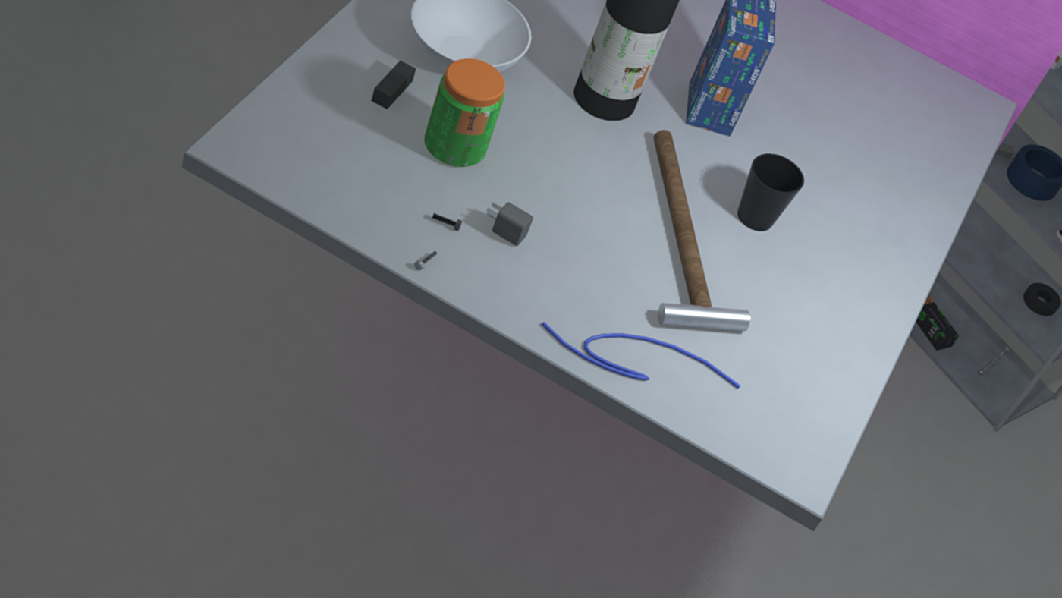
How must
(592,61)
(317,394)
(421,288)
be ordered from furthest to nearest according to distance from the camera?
1. (317,394)
2. (592,61)
3. (421,288)

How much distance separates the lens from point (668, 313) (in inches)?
77.78

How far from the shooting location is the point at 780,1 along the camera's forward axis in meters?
2.495

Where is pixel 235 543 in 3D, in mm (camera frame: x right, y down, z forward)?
(-481, 398, 2672)

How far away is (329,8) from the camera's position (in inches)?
141.57

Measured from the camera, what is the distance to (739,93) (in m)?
2.200

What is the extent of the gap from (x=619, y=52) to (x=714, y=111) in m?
0.180

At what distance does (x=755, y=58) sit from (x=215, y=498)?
1.184 m

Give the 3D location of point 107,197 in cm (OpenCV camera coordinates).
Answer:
(-79.6, -19.0, 308.1)

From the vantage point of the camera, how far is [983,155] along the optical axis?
7.792 feet

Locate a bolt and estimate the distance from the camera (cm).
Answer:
(420, 263), 194.3 cm

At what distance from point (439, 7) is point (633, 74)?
0.948 feet

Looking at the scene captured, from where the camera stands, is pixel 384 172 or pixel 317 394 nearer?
pixel 384 172

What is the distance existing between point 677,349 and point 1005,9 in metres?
0.826

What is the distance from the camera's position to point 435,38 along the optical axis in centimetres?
222.5

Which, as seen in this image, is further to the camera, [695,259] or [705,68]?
[705,68]

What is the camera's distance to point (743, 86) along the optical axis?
219.1 centimetres

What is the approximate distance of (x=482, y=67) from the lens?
6.668 feet
